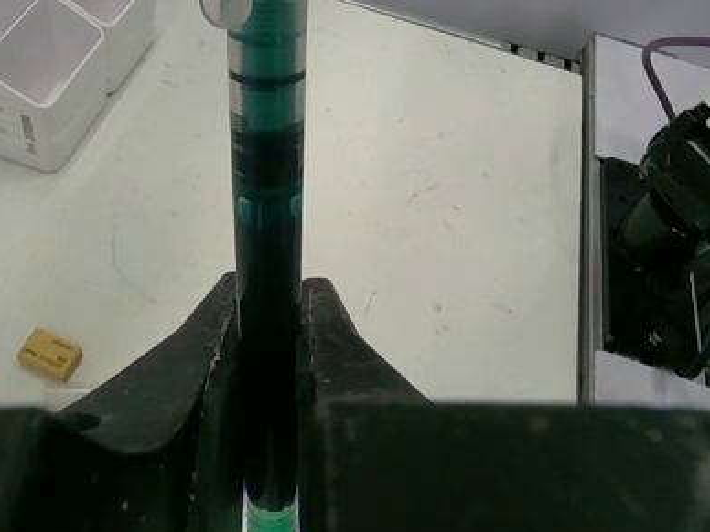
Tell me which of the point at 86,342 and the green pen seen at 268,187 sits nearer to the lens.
The green pen seen at 268,187.
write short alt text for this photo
A black gripper holds a translucent teal tube-shaped object over a scuffed white work surface, with white bins and a small tan block to the left.
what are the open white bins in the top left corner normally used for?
They're normally used for holding and sorting small items.
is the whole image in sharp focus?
No, it's a bit soft overall, and the dark gripper parts closest to the camera are blurry.
